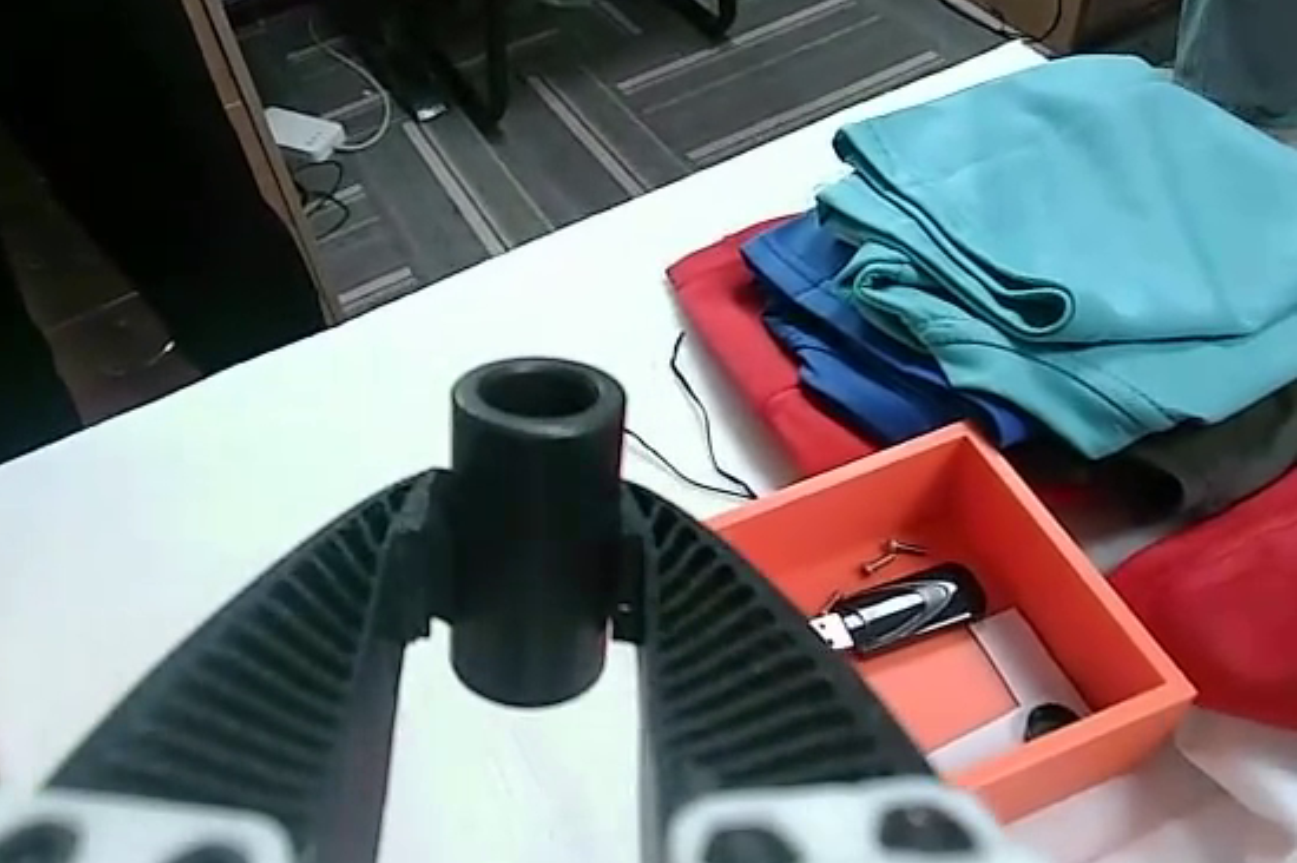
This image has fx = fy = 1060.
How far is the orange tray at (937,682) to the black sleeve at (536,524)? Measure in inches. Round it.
10
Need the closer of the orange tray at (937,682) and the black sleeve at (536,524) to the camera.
black sleeve
